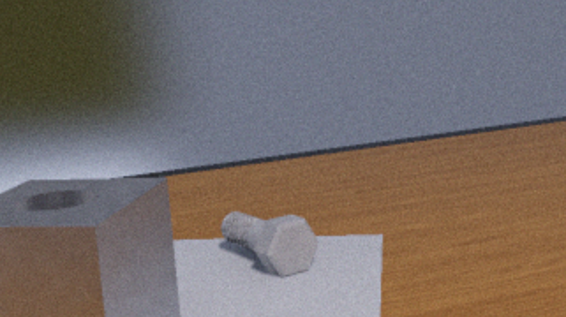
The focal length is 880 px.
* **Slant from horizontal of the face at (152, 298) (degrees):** 90
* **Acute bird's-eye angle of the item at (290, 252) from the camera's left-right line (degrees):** 56
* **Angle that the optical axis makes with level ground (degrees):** 11
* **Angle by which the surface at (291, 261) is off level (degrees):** 89
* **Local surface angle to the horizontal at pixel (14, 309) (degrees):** 90
